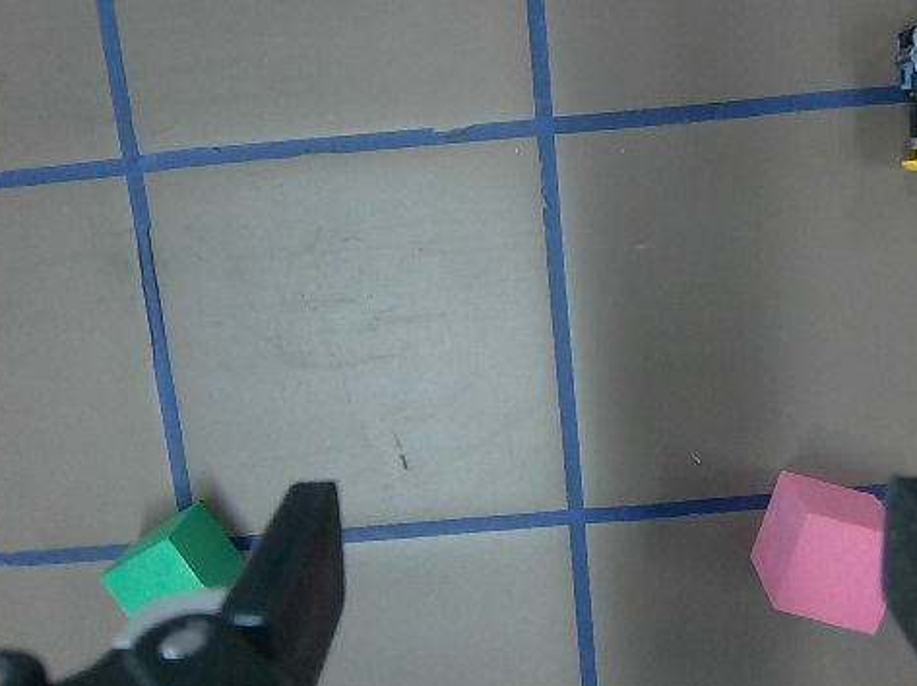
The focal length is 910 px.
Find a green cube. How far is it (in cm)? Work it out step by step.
Pixel: (189, 555)
Edges: (149, 532), (187, 592)
Size in the image = sqrt((187 - 149)^2 + (592 - 532)^2) = 71 px
Physical size ≈ 4.3 cm
Distance from the camera = focal length * physical size / size in the image = 910 * 4.3 / 71 = 55.1 cm
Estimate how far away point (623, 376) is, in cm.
54.0
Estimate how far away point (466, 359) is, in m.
0.539
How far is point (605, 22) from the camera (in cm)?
50.3
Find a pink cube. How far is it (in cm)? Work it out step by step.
Pixel: (822, 531)
Edges: (808, 618), (844, 487)
Size in the image = sqrt((844 - 808)^2 + (618 - 487)^2) = 136 px
Physical size ≈ 7.8 cm
Distance from the camera = focal length * physical size / size in the image = 910 * 7.8 / 136 = 52.2 cm
